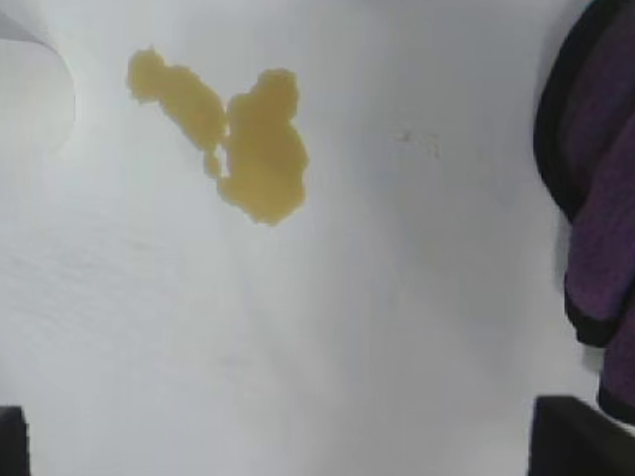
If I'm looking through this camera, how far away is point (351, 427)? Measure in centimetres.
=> 31.5 cm
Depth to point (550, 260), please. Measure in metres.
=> 0.266 m
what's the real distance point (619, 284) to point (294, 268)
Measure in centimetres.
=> 12.8 cm
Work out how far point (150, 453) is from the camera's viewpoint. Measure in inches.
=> 14.7 in
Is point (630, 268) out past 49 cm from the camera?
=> No
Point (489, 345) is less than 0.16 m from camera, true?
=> No
